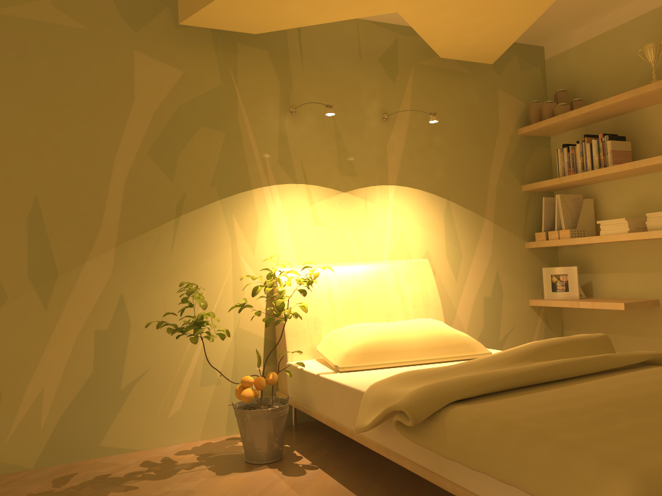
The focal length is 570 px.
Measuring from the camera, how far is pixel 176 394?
2.97 metres

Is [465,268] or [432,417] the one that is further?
[465,268]

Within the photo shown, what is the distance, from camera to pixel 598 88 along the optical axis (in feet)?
12.4

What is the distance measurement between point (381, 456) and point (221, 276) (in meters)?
1.24

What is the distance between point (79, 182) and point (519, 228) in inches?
111

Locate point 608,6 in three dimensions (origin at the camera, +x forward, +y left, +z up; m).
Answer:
(3.56, -1.72, 1.50)

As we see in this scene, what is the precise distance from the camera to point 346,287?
3.27 metres

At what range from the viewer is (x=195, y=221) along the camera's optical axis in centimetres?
306

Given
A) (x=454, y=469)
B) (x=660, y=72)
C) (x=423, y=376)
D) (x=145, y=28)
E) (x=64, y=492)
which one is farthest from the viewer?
(x=660, y=72)

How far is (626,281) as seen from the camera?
3632 mm

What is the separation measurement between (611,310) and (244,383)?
251 centimetres

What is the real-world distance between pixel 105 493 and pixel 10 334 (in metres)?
0.90

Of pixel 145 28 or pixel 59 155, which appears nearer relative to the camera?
pixel 59 155

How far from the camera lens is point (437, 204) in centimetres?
372

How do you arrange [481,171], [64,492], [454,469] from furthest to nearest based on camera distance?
1. [481,171]
2. [64,492]
3. [454,469]

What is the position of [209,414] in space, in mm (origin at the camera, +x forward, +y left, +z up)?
(3033, 641, -881)

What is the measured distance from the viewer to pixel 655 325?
3.46m

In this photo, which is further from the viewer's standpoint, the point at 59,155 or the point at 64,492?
the point at 59,155

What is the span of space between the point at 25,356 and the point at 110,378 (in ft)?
1.30

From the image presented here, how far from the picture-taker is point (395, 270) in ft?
11.3

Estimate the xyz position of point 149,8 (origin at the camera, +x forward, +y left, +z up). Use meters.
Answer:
(3.02, 0.96, 1.27)

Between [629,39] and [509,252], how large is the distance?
4.96 feet

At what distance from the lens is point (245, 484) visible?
7.70 feet
